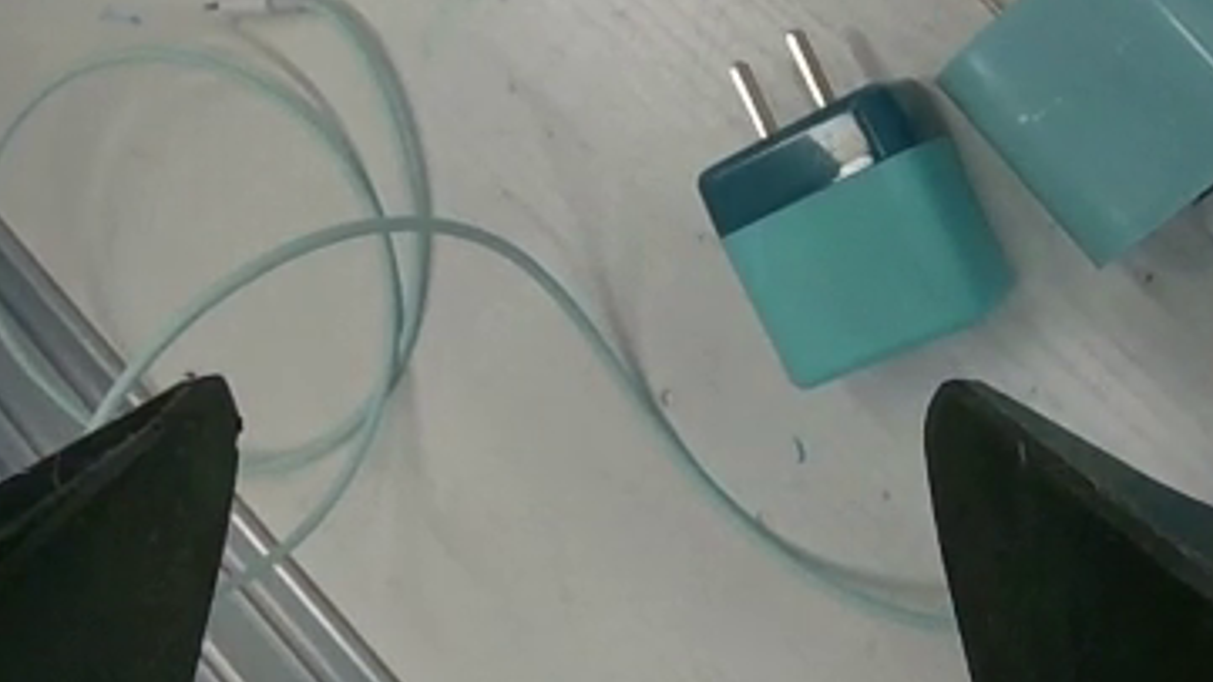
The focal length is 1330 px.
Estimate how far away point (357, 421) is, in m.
0.331
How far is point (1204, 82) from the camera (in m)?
0.199
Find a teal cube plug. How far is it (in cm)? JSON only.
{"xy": [858, 240], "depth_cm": 23.0}
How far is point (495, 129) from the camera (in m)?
0.297
